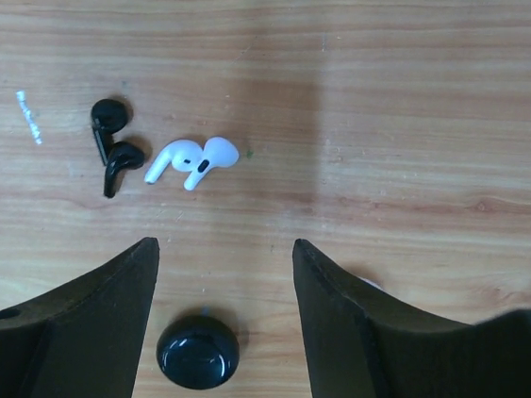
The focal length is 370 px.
Q1. Determine whether the closed black case @ [198, 353] is narrower than 7 centimetres.
A1. yes

Q2. what depth is the closed black case @ [198, 353] at
A2. 20.7 centimetres

